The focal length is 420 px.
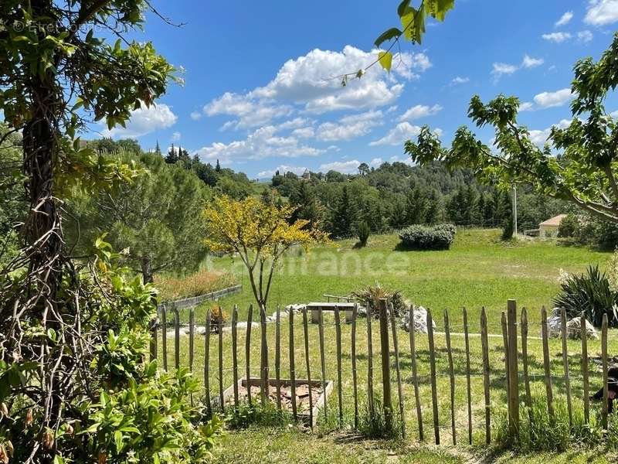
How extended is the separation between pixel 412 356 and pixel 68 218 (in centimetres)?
335

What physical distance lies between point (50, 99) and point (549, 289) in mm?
17255

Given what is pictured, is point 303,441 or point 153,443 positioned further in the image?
point 303,441

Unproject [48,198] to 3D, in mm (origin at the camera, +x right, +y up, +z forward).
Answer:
(-933, 120, 1506)

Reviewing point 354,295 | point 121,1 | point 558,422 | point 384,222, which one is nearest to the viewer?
point 121,1

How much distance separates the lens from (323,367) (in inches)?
171

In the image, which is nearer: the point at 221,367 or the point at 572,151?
the point at 221,367

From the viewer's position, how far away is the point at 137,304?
5.25ft

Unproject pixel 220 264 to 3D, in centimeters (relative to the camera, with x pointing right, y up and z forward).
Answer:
(-546, -203, 2600)

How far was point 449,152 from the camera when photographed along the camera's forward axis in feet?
22.1

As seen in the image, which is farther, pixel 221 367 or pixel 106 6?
pixel 221 367

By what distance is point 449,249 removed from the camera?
3200cm

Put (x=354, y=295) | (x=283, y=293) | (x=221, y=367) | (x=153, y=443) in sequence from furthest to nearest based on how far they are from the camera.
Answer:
1. (x=283, y=293)
2. (x=354, y=295)
3. (x=221, y=367)
4. (x=153, y=443)

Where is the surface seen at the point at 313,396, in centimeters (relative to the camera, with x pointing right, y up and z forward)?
(5, -203, 520)

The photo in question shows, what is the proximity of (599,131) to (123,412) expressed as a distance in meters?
5.54

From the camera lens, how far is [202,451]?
1.76 metres

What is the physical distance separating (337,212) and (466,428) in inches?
1848

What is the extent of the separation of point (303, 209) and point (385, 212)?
46.5 feet

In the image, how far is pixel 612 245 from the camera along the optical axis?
87.1 feet

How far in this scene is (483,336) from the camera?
3791 millimetres

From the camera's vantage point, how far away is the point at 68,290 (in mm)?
1526

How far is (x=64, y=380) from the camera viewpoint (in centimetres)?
139

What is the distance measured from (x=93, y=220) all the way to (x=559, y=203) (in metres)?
53.5
